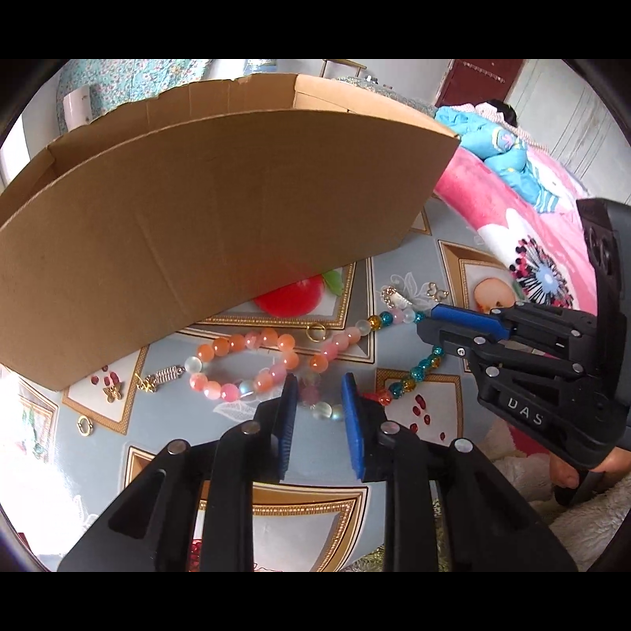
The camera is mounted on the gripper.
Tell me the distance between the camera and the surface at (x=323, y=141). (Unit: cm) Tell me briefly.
7.0 centimetres from the camera.

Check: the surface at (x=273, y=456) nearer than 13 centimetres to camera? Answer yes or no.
Yes

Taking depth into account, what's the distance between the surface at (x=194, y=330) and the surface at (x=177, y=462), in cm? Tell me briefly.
About 9.2 centimetres, straight-line.

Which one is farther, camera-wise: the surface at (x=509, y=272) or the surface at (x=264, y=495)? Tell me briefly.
Probably the surface at (x=509, y=272).

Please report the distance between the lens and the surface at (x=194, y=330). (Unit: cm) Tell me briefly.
13.3 centimetres or so.

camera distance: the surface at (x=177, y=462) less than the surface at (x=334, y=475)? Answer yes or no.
Yes

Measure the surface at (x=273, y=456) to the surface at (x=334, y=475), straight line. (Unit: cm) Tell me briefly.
Estimated: 6.1 centimetres.

